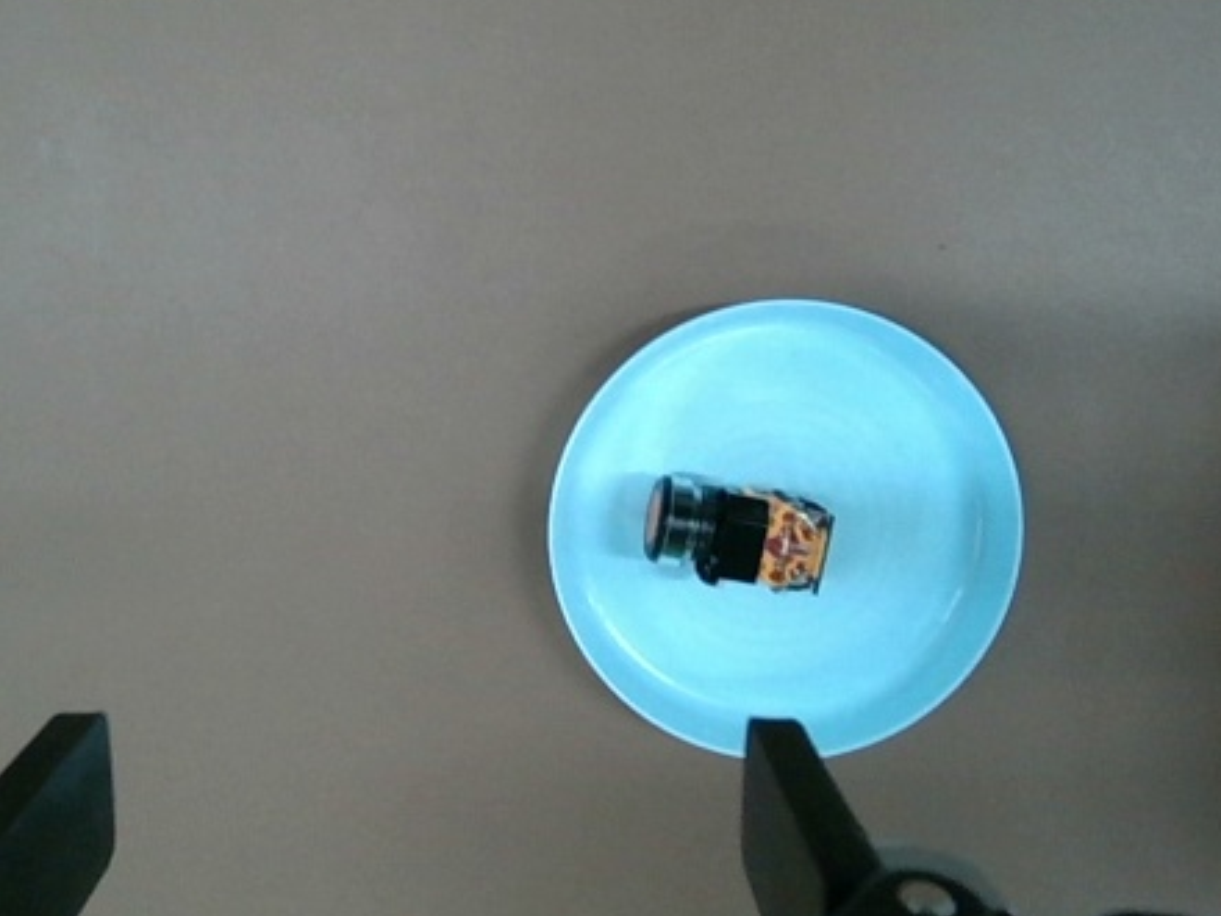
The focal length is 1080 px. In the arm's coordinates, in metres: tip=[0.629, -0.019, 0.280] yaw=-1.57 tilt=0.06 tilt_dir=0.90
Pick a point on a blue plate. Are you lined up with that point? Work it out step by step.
Blue plate: pixel (822, 401)
Spot straight below the gripper: (503, 486)
Gap right in the picture: about 0.128 m
Gap up in the picture: about 0.033 m
Picture right, in the arm's axes = (cos(yaw), sin(yaw)) = (cos(-1.57), sin(-1.57)) = (0.001, -1.000)
Picture up, in the arm's axes = (-sin(yaw), cos(yaw)) = (1.000, 0.001)
Move = gap right * picture right + gap up * picture up = 0.128 * (0.001, -1.000) + 0.033 * (1.000, 0.001) = (0.033, -0.128) m
Goal = tip + move = (0.629, -0.019) + (0.033, -0.128) = (0.662, -0.147) m
Distance to move = sqrt(0.033^2 + (-0.128)^2) = 0.132 m
Lined up (within 0.02 m)? 0.132 >= 0.02, so no
